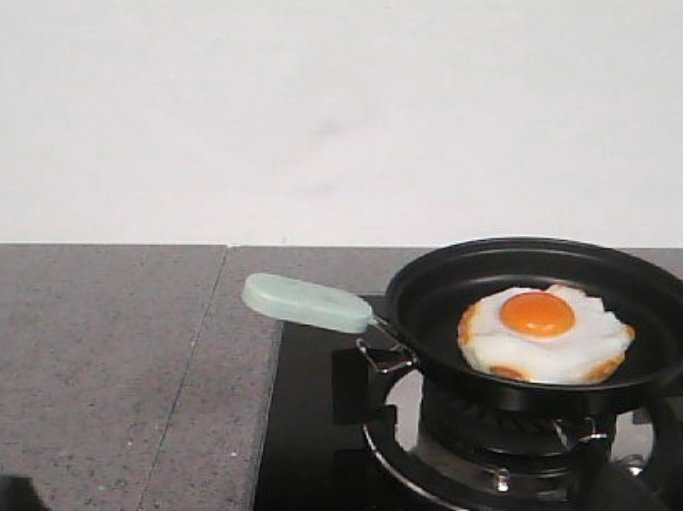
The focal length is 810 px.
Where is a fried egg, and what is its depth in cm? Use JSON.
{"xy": [557, 333], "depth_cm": 43.2}
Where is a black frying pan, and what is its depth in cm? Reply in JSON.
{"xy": [430, 292], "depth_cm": 48.6}
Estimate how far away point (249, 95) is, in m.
0.648
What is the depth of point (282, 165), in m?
0.679
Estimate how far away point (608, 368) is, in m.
0.416
